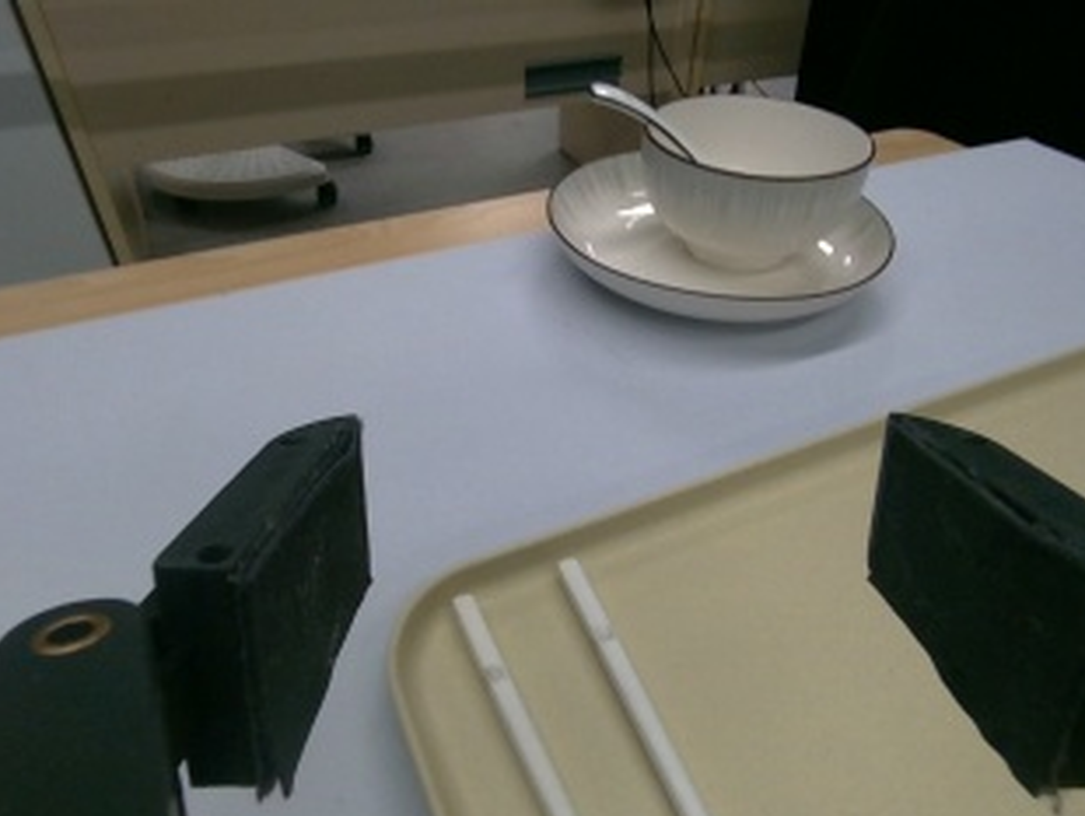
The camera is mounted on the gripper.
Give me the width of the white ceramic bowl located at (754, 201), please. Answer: 10.2 centimetres
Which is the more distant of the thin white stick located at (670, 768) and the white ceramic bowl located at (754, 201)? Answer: the white ceramic bowl
